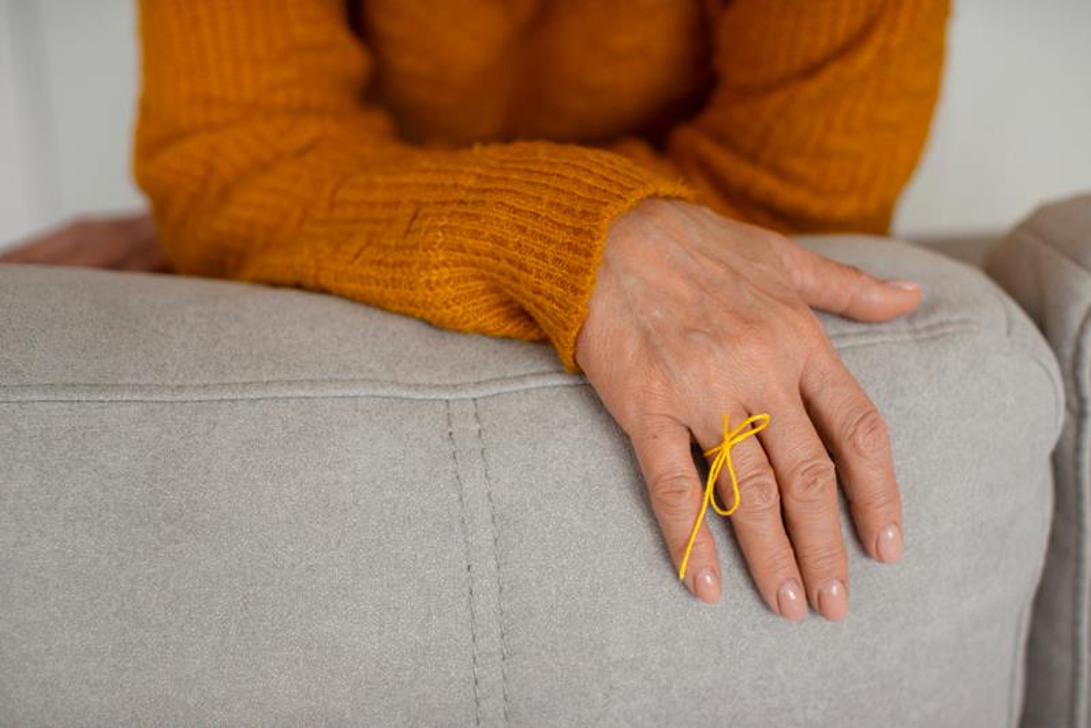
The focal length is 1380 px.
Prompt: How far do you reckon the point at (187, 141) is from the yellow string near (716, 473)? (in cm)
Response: I'd say 33cm.

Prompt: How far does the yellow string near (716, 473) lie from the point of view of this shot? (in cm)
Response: Around 49cm.

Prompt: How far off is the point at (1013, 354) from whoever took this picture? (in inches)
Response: I'd estimate 22in.

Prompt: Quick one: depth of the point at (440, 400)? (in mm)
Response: About 504mm.

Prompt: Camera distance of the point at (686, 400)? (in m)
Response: I'd say 0.50m.

